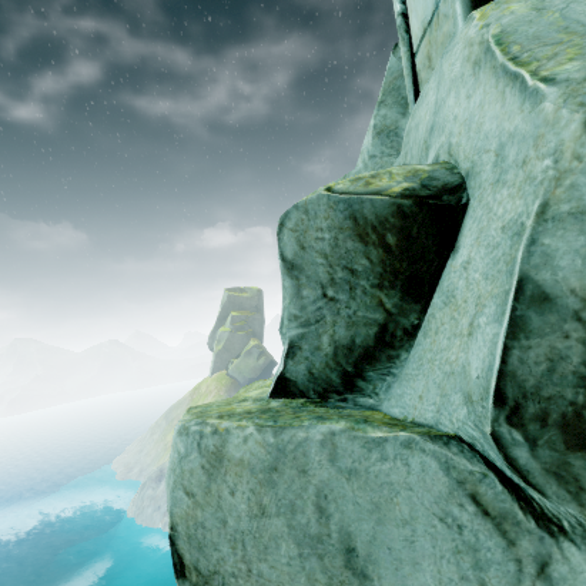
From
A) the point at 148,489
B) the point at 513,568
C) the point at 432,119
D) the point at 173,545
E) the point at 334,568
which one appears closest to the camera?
the point at 513,568

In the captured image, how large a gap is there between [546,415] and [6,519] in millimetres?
86047

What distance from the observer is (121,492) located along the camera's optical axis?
62221 millimetres

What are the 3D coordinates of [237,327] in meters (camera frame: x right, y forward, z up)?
(-8.69, 75.68, -6.07)

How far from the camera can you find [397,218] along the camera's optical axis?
1129 millimetres

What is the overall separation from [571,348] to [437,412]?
1.06 ft

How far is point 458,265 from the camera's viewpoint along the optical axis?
3.49ft

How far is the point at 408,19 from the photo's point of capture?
1886 mm

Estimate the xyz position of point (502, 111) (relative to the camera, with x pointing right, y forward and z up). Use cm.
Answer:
(46, 100, 38)

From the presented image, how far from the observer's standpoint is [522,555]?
2.33 ft

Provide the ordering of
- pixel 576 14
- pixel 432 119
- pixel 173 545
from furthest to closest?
pixel 432 119
pixel 173 545
pixel 576 14

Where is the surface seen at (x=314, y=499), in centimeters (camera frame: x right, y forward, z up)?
(5, 95, -45)

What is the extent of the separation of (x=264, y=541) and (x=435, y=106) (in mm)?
1382

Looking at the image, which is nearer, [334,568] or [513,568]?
[513,568]

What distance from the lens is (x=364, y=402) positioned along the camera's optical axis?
1.25m

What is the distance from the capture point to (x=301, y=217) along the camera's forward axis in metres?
1.30

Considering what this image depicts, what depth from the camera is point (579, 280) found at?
751 millimetres

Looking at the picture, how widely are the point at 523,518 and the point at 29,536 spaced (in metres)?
78.6

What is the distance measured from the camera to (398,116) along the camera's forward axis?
2201 mm

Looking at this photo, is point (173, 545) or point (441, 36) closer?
point (173, 545)

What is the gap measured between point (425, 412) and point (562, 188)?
541mm

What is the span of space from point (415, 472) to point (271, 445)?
0.34m

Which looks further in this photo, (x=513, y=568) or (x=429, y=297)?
(x=429, y=297)
